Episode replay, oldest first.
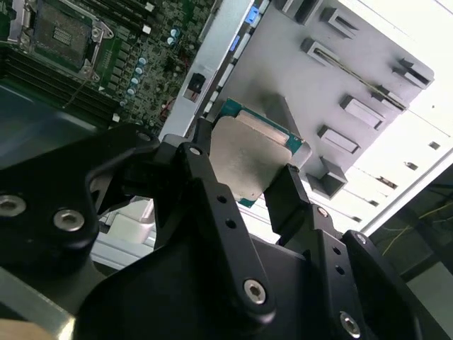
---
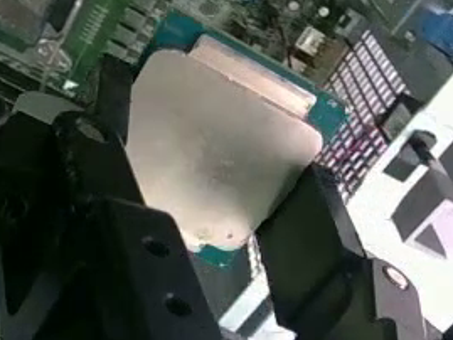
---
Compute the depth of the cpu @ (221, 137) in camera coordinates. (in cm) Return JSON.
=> {"answer_cm": 14}
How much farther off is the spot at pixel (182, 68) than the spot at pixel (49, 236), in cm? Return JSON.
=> {"answer_cm": 4}
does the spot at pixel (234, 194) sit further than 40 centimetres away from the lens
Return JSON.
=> {"answer": false}
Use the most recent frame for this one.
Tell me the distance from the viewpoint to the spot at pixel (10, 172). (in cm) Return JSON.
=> {"answer_cm": 10}
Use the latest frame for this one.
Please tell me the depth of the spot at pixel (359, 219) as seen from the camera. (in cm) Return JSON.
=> {"answer_cm": 24}
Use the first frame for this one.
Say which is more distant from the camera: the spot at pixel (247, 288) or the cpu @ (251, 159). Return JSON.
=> {"answer": "cpu @ (251, 159)"}
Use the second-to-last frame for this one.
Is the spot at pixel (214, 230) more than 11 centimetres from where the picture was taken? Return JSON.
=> {"answer": false}
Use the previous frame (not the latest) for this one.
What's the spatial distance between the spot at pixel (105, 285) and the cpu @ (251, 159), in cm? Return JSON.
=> {"answer_cm": 10}
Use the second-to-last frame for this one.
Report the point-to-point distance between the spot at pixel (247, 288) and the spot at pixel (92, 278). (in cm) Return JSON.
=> {"answer_cm": 3}
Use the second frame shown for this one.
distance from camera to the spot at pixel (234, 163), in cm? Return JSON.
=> {"answer_cm": 15}
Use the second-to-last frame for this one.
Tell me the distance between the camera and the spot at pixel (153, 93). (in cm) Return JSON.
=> {"answer_cm": 35}
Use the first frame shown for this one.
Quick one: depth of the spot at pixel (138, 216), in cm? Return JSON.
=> {"answer_cm": 26}
